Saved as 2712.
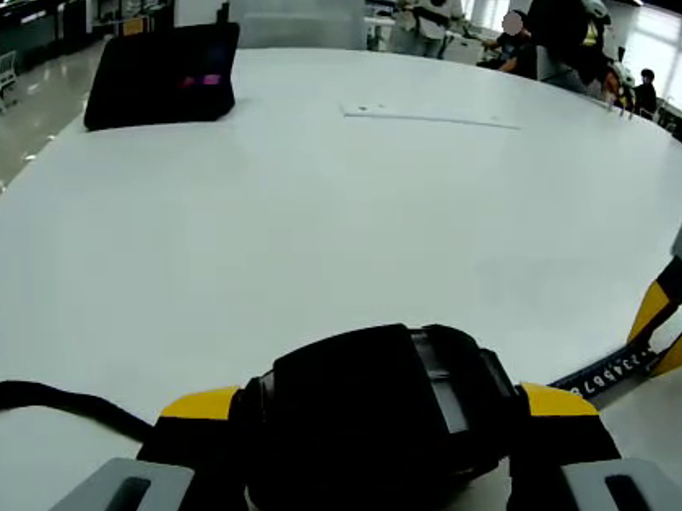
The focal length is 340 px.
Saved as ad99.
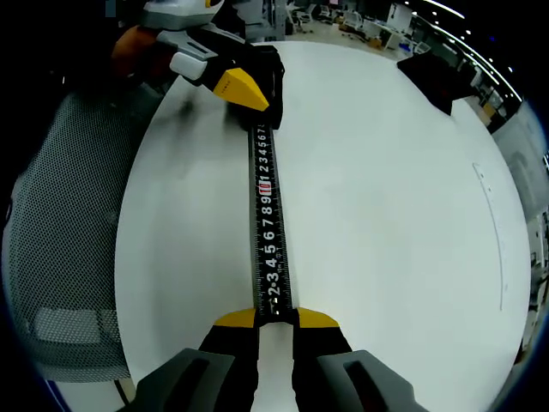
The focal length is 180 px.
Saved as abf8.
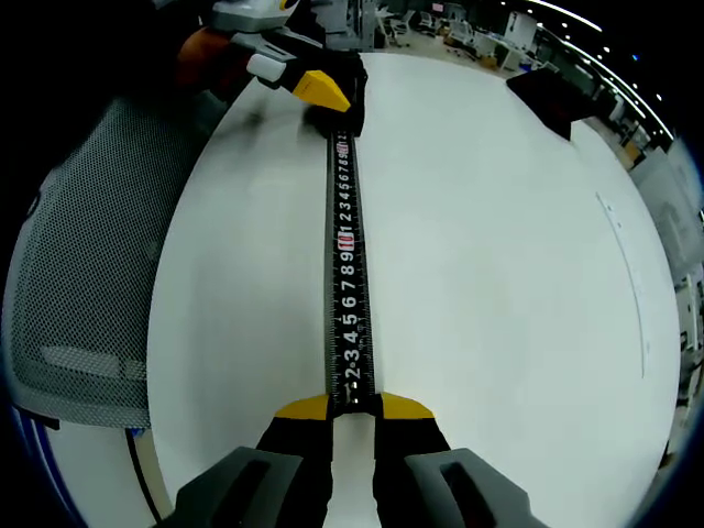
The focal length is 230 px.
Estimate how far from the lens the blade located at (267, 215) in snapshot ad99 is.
12.9 cm
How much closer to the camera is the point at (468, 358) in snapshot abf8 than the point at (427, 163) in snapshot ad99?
3.8 cm
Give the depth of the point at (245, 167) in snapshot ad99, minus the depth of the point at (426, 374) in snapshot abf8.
3.7 cm
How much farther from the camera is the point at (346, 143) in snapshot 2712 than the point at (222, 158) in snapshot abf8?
17.2 cm
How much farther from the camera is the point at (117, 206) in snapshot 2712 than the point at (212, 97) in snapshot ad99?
4.1 cm
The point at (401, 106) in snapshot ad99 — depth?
20.9 cm
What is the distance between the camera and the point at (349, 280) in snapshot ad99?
13.2 cm
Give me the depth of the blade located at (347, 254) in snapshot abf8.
13.4 cm
